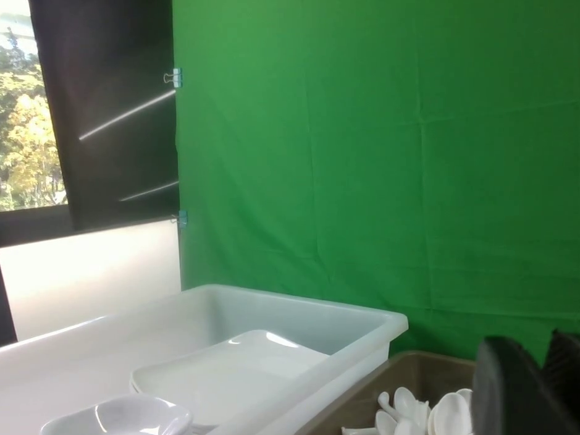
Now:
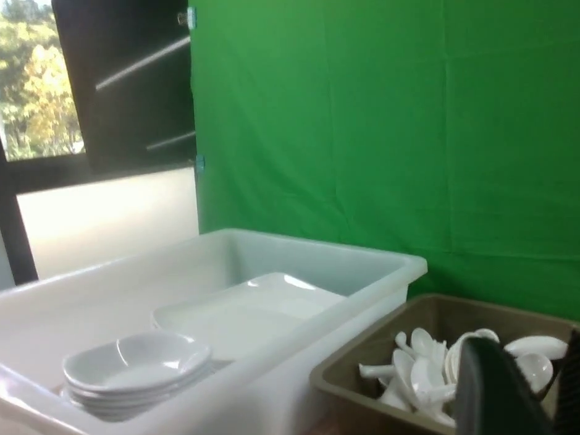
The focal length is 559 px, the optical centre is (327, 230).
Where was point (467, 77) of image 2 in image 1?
[443, 140]
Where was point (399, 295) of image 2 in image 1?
[381, 353]
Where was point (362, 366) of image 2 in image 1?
[344, 429]
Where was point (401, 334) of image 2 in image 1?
[384, 394]
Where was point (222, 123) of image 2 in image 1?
[205, 180]
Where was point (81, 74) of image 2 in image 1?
[65, 125]
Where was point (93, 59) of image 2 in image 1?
[78, 110]
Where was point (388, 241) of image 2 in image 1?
[370, 297]
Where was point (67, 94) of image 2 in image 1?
[51, 143]
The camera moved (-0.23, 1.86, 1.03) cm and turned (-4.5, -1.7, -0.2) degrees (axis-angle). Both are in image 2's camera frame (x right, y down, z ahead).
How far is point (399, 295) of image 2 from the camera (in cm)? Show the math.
Match in image 1: (381, 353)
Lens distortion: small
Corrected for the turn = (381, 353) rotated by (4.5, 1.7, 0.2) degrees = (397, 308)
Shift in y = 308 - 295 = 13 px
Pixels from centre = 308 - 230 = 78 px
Depth = (focal length * move down - pixels from centre * move ahead) / shift = (559 * 1.86 - 78 * 1.03) / 13 = (1039.74 - 80.34) / 13 = 959.4 / 13 = 73.8 cm
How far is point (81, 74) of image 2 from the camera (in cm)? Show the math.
Match in image 1: (65, 125)
Lens distortion: small
Corrected for the turn = (65, 125) rotated by (4.5, 1.7, 0.2) degrees = (81, 80)
Shift in y = 80 - 74 = 6 px, too small to triangulate
Depth ≈ 199.8 cm
